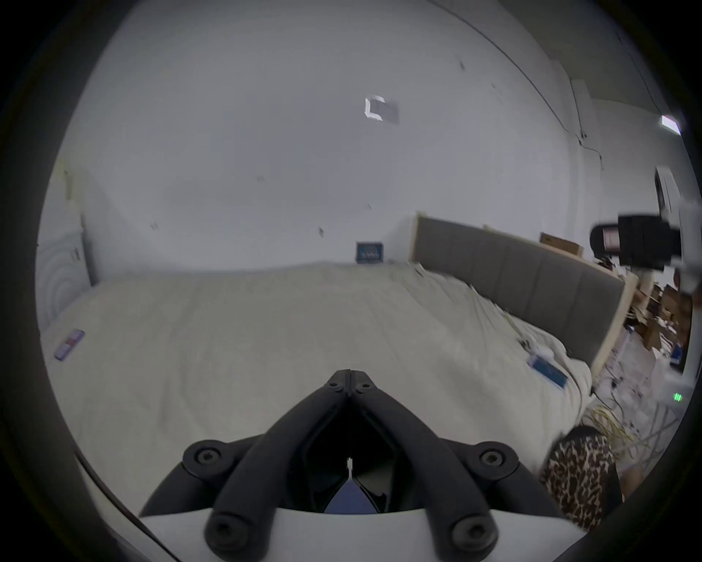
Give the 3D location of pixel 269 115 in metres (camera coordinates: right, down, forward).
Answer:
(-0.430, -0.870, 0.797)

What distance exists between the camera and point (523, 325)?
554 millimetres

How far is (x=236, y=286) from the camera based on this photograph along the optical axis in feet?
2.524

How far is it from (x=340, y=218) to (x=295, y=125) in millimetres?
591

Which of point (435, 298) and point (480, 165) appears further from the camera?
point (480, 165)

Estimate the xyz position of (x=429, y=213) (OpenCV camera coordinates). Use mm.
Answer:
(550, -476, 1343)

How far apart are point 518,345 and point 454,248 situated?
57.3 cm

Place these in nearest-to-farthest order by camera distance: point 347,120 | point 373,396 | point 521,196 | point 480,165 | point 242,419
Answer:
point 373,396
point 242,419
point 347,120
point 480,165
point 521,196

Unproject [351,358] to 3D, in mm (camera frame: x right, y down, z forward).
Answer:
(0, 181, 464)

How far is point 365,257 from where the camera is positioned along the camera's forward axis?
1.291 meters

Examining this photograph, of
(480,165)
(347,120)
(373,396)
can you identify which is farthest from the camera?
(480,165)

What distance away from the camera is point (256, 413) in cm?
29.7

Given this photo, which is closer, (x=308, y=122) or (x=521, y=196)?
(x=308, y=122)

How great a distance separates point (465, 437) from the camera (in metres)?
0.270

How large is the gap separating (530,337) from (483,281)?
1.159 feet

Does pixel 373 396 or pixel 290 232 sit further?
pixel 290 232

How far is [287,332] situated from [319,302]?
0.190 meters

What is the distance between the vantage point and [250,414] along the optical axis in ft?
0.956

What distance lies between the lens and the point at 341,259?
4.072 feet

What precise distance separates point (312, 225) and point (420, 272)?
0.637 meters

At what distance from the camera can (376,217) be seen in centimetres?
122.4

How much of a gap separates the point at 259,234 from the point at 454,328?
1.007m

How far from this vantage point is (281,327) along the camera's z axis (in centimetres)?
54.9
